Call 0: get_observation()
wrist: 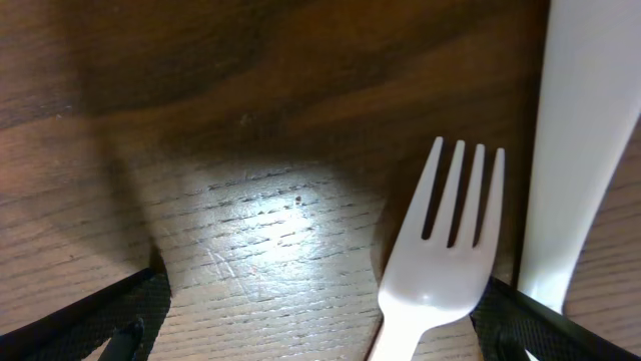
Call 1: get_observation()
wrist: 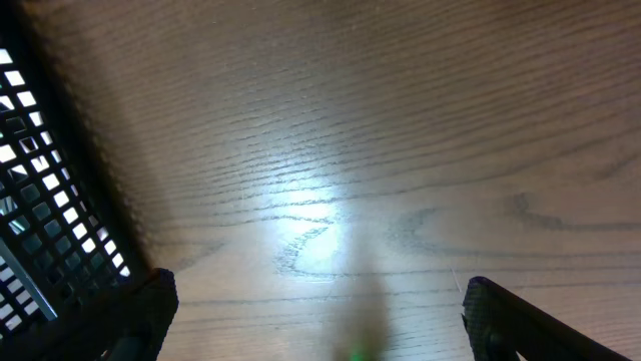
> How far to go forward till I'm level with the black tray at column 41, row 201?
about 0.094 m
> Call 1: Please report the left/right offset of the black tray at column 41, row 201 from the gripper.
left: 0.163 m
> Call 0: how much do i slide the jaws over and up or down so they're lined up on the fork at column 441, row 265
right: 0.031 m, up: 0.018 m
